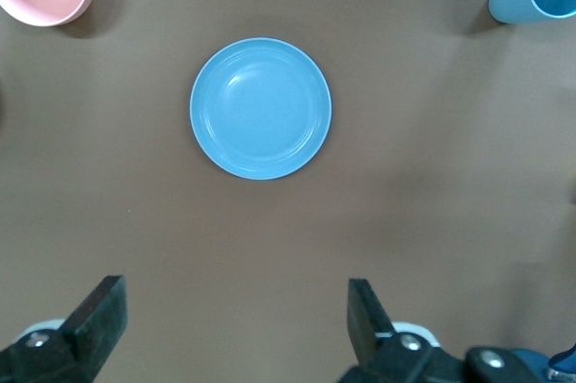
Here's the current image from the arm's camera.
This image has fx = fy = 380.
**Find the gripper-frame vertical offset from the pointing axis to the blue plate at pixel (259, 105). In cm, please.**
up 8.0 centimetres

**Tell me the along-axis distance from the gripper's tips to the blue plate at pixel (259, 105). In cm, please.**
about 39.7 centimetres

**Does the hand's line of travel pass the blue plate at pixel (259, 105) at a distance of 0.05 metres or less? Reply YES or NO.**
NO

